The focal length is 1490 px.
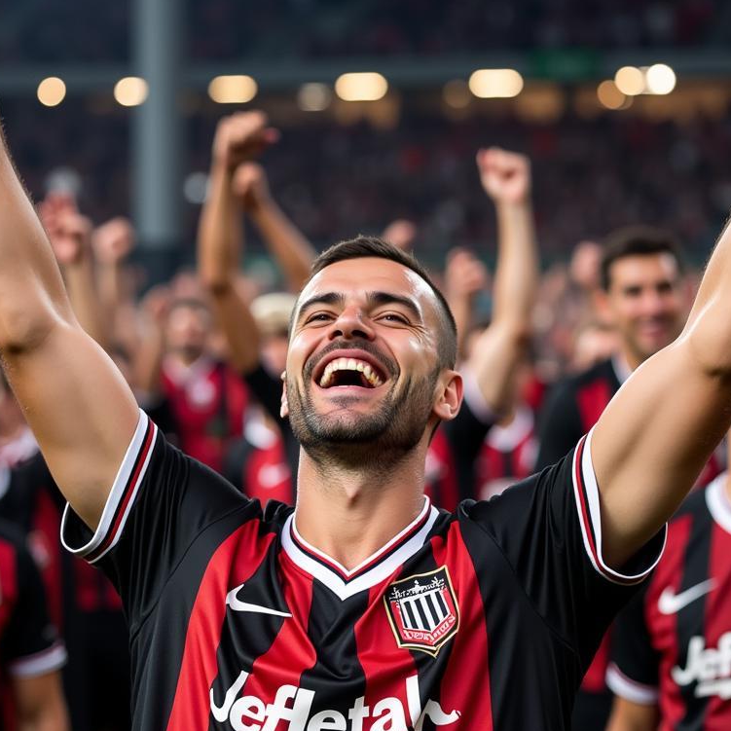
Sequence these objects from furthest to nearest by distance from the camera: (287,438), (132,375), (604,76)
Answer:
(604,76), (132,375), (287,438)

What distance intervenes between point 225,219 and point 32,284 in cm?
288

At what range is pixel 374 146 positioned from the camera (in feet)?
95.8

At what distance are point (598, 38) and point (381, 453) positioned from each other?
1023 inches

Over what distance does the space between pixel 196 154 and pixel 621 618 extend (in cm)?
2662

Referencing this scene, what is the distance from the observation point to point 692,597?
3.58 metres

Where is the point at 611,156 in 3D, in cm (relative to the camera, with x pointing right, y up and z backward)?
(462, 393, -2794)

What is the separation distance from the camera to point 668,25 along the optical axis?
27.1 metres

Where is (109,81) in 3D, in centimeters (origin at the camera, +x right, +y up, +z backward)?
(-450, 499, -2615)

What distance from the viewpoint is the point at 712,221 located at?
25123 millimetres

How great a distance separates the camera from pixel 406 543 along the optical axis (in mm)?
2567

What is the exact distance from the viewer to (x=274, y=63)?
25.3m

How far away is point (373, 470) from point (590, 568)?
1.37 feet

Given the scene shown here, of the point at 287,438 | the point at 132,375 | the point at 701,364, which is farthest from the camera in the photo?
the point at 132,375

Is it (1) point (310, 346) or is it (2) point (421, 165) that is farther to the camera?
(2) point (421, 165)

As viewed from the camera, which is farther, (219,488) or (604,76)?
(604,76)

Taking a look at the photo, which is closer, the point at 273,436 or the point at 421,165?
the point at 273,436

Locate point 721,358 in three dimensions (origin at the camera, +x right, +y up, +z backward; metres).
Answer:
(0.54, 0.01, -2.27)

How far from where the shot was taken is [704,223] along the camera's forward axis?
25.2 meters

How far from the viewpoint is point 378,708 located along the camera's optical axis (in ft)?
7.75

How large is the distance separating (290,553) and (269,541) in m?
0.05

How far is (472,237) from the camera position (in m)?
26.5

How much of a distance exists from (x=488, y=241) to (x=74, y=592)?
20884 mm
